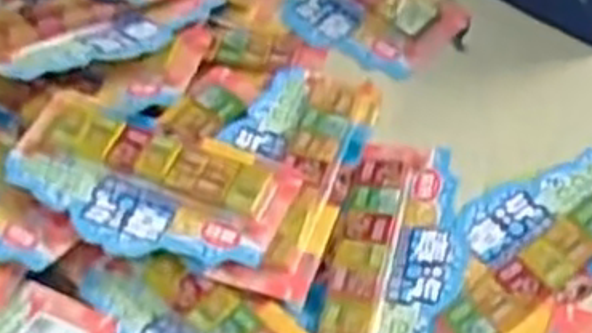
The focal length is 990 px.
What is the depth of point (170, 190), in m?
0.51
